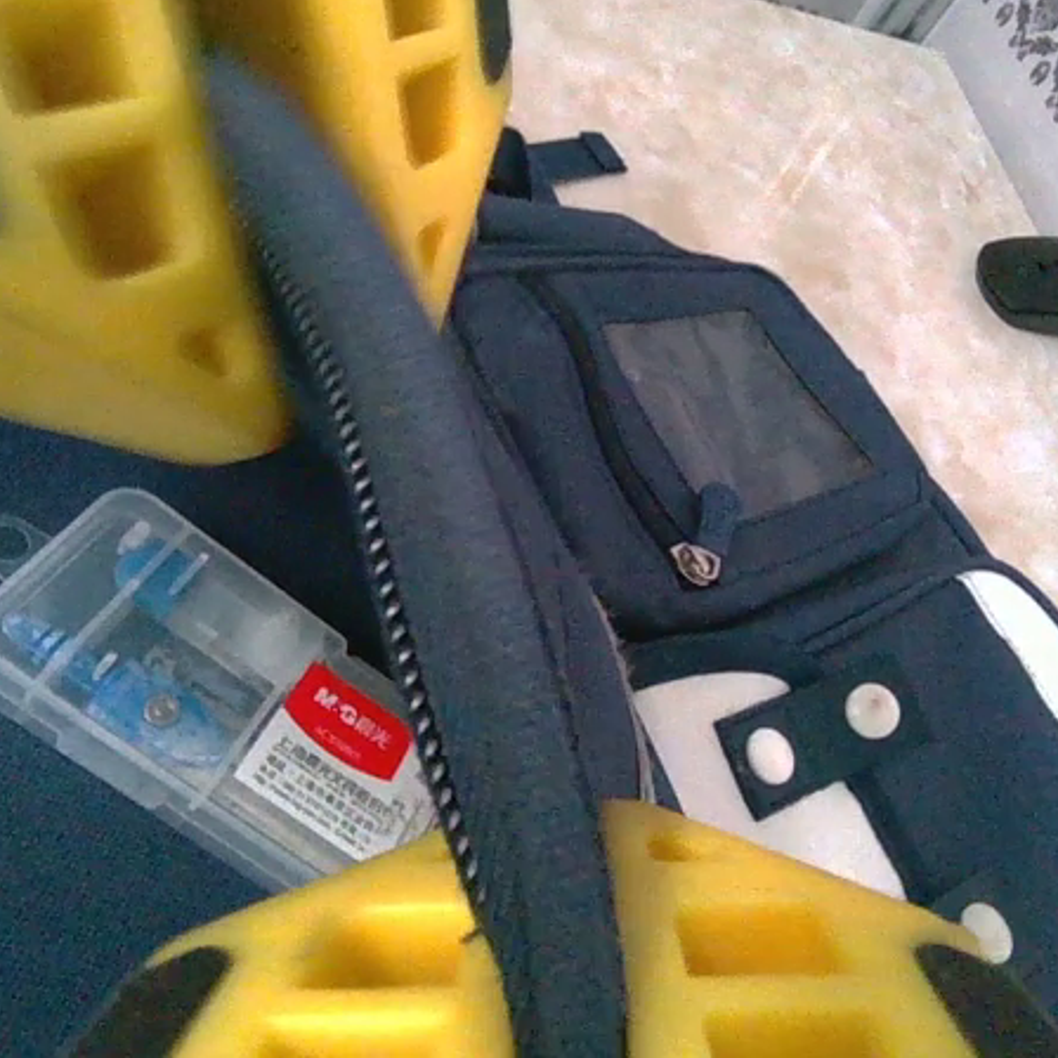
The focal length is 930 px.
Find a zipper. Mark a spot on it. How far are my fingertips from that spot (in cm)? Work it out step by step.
Where the fingertips would meet: pixel (575, 852), depth ≈ 9.3 cm
Zipper: pixel (294, 301), depth ≈ 7.6 cm
Ahead = object depth − fingertip depth = 7.6 − 9.3 = -1.7 cm
Right of the fingertips ≈ -2.3 cm
Down from the fingertips ≈ -5.2 cm
Straight-line distance = √(ahead² + right² + down²) = √((-1.7)² + (-2.3)² + (-5.2)²) = 5.9 cm
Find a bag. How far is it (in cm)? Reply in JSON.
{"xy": [870, 702], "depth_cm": 27.6}
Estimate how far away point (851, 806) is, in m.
0.257
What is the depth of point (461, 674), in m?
0.062
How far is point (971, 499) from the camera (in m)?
0.431
